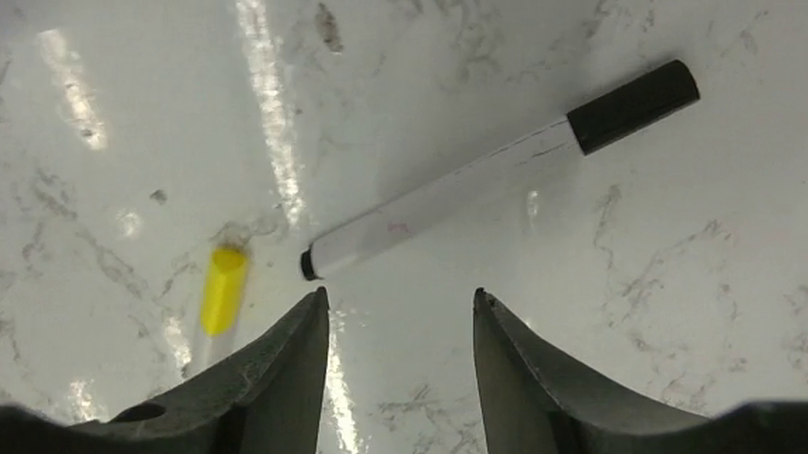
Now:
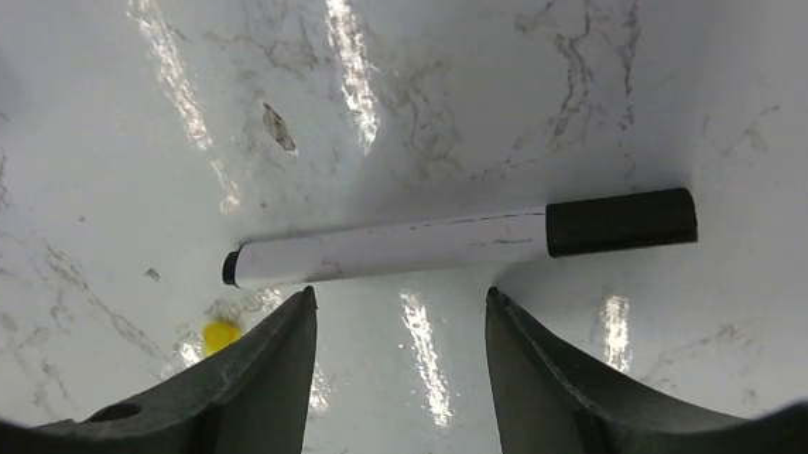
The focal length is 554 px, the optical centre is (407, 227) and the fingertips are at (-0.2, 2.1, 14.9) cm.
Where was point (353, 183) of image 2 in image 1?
[395, 86]
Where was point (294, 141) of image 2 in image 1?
[342, 42]
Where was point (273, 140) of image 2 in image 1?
[321, 41]
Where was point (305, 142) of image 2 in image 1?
[353, 43]
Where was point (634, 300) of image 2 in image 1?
[636, 199]
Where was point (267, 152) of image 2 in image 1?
[313, 53]
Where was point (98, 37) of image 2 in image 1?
out of view
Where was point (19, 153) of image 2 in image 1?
[28, 57]
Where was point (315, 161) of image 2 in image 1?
[360, 63]
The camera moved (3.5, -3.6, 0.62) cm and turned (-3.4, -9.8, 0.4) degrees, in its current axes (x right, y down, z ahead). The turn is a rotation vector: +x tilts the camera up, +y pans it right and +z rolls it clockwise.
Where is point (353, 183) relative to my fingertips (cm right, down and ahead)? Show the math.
In image 1: (395, 86)
Lens distortion: small
With the camera's turn undone = (395, 86) rotated by (3.4, 9.8, -0.4) degrees = (490, 48)
Disparity in x = 490 - 353 = 137 px
Pixels from centre = 490 - 407 = 83 px
Depth = (focal length × move right - pixels from centre × move ahead) / disparity = (554 × 3.5 - 83 × 0.62) / 137 = (1939 - 51.46) / 137 = 1887.54 / 137 = 13.8 cm
Right of the camera = (x - centre x) × depth / focal length = (353 - 407) × 13.8 / 554 = -1.3 cm
Down from the camera = (y - centre y) × depth / focal length = (183 - 227) × 13.8 / 554 = -1.1 cm
Offset = (right, down, depth) - fingertips = (-1.3, -1.1, 13.8) - (-0.2, 2.1, 14.9) = (-1.1, -3.2, -1.1) cm
Between the fingers? no
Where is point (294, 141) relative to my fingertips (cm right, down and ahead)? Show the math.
In image 1: (342, 42)
Lens distortion: small
With the camera's turn undone = (342, 42) rotated by (3.4, 9.8, -0.4) degrees = (435, 6)
Disparity in x = 435 - 294 = 141 px
Pixels from centre = 435 - 407 = 28 px
Depth = (focal length × move right - pixels from centre × move ahead) / disparity = (554 × 3.5 - 28 × 0.62) / 141 = (1939 - 17.36) / 141 = 1921.64 / 141 = 13.6 cm
Right of the camera = (x - centre x) × depth / focal length = (294 - 407) × 13.6 / 554 = -2.8 cm
Down from the camera = (y - centre y) × depth / focal length = (141 - 227) × 13.6 / 554 = -2.1 cm
Offset = (right, down, depth) - fingertips = (-2.8, -2.1, 13.6) - (-0.2, 2.1, 14.9) = (-2.6, -4.2, -1.3) cm
Between the fingers? no
